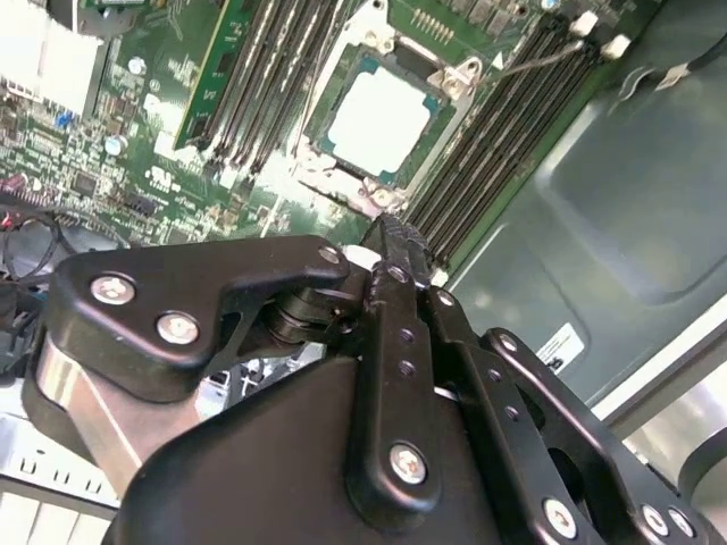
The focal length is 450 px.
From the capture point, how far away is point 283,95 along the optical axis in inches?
9.15

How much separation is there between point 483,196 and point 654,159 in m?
0.093

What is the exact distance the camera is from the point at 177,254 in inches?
3.32

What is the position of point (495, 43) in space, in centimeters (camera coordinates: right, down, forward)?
(6.7, -11.2, 22.1)

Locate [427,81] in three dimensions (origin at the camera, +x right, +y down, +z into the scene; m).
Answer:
(0.034, -0.096, 0.227)

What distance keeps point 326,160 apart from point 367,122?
0.031 metres

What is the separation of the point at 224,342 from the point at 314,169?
17.2 cm

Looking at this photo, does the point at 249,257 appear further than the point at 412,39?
No

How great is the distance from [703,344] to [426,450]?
4.27 inches

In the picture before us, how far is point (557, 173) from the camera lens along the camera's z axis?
24.3 cm

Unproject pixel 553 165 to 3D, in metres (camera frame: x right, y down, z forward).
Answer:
(0.106, -0.058, 0.248)

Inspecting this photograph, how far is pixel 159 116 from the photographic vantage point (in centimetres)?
23.9

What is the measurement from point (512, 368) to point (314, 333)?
0.049 m

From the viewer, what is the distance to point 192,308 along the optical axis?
74 mm

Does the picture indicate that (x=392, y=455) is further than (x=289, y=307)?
No

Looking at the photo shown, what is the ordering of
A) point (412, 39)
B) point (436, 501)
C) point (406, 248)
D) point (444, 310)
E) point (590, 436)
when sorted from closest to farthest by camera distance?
point (436, 501), point (590, 436), point (444, 310), point (406, 248), point (412, 39)

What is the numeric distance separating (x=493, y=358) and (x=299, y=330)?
0.148 ft

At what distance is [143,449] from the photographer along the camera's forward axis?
6.1cm

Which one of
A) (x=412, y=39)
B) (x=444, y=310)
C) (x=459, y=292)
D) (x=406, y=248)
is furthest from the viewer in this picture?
(x=459, y=292)

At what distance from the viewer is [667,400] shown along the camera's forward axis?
13.9 cm

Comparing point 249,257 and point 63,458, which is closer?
point 249,257

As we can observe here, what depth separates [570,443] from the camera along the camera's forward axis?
9.7 cm

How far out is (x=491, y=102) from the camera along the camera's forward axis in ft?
0.769
